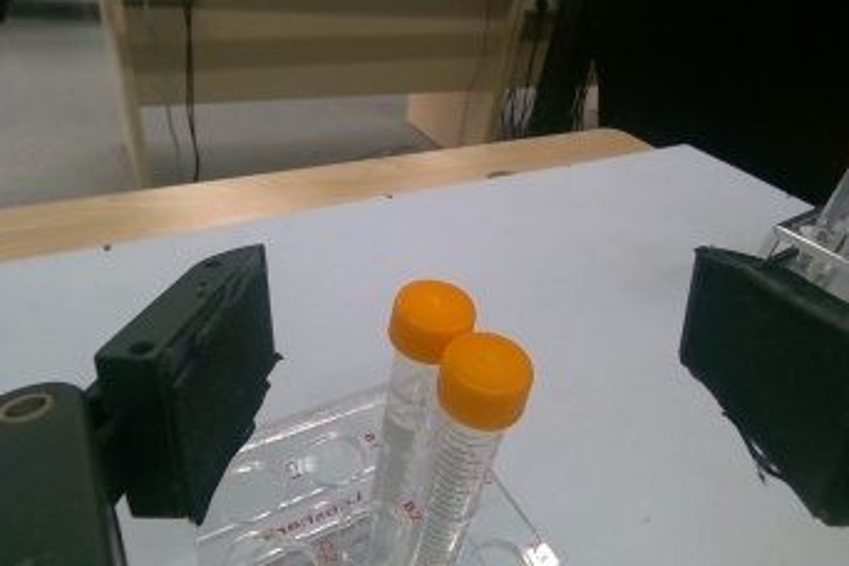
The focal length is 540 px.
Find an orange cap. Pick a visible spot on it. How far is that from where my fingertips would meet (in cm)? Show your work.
Where the fingertips would meet: at (469, 277), depth: about 11.2 cm
Orange cap: at (485, 366), depth: about 11.8 cm
Ahead = object depth - fingertip depth = 11.8 - 11.2 = 0.6 cm
Right of the fingertips: about 0.4 cm
Down from the fingertips: about 2.0 cm
Distance = sqrt(ahead^2 + right^2 + down^2) = sqrt(0.6^2 + 0.4^2 + 2.0^2) = 2.1 cm
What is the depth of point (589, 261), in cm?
39.1
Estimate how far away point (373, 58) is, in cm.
158.7
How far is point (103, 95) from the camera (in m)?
2.321
